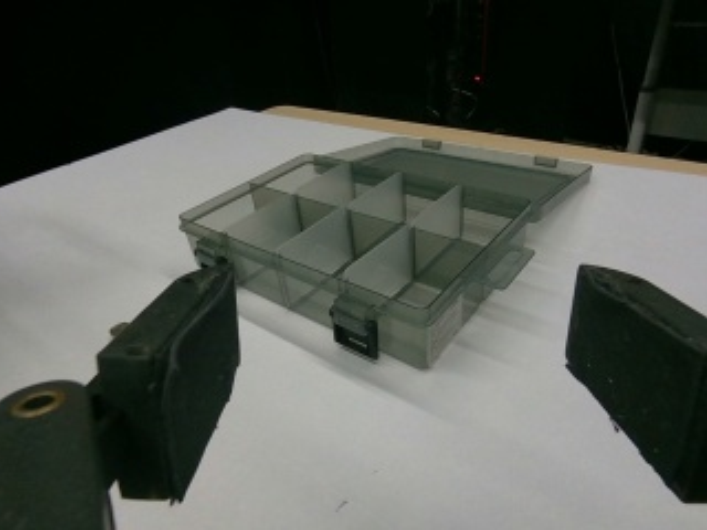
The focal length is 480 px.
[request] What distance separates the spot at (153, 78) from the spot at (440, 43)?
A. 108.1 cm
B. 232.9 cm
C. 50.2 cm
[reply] A
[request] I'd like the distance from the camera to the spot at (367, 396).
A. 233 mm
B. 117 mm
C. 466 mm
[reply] A
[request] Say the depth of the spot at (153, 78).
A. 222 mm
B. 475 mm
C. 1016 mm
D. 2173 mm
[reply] C
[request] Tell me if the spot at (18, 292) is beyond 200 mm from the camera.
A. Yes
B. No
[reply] A
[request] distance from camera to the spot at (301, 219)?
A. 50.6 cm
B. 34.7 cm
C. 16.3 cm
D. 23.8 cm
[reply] B
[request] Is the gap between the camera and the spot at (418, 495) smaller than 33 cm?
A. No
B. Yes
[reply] B
